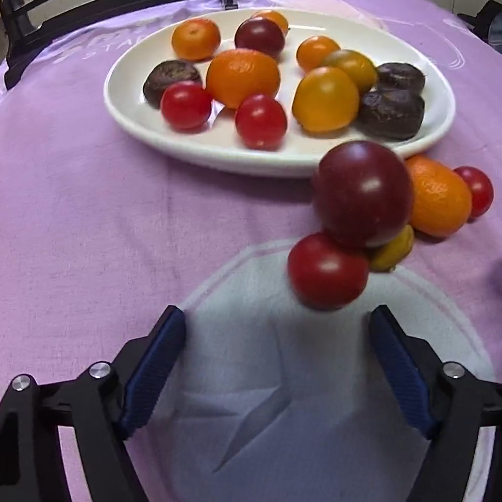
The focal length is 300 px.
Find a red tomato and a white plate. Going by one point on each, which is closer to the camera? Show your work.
Red tomato: at (328, 275), depth ≈ 10.7 cm
White plate: at (304, 23), depth ≈ 25.5 cm
Comparison: 10.7 < 25.5
Answer: red tomato
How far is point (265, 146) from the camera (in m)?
0.15
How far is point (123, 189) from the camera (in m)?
0.15
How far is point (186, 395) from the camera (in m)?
0.10
